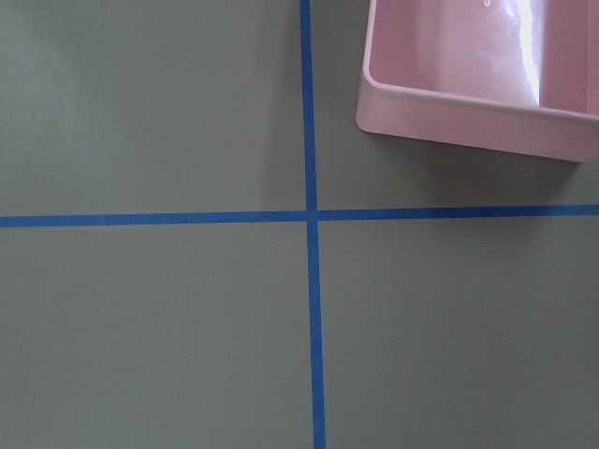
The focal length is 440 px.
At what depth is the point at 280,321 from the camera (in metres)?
0.380

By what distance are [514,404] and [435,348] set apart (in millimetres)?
81

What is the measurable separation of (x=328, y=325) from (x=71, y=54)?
1.155ft

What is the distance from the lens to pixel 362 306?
0.384 meters

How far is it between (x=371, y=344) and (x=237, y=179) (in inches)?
7.49

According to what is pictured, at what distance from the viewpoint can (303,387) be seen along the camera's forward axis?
37.1 cm

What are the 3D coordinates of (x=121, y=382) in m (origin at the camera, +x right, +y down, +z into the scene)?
(-0.151, 0.132, 0.369)

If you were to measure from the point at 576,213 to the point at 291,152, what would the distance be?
0.270 m

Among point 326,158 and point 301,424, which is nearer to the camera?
point 301,424

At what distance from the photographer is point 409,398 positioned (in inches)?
14.64

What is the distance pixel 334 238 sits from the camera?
39.3 centimetres

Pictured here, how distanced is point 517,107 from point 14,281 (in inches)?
17.02

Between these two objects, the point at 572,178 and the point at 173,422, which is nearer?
the point at 173,422

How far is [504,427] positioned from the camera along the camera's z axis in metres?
0.370

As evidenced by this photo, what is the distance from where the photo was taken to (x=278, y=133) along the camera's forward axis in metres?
0.409

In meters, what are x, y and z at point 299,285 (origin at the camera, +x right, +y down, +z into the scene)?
(-0.001, 0.052, 0.386)

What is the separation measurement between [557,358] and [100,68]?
19.50 inches

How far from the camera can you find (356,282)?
38.7cm

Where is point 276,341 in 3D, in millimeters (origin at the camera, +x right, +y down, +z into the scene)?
(-20, 99, 377)

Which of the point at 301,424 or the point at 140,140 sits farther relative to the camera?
the point at 140,140

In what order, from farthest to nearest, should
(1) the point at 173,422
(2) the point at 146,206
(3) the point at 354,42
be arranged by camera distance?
(3) the point at 354,42
(2) the point at 146,206
(1) the point at 173,422

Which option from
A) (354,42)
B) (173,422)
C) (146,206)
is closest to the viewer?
(173,422)

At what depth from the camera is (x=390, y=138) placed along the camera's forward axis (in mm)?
410
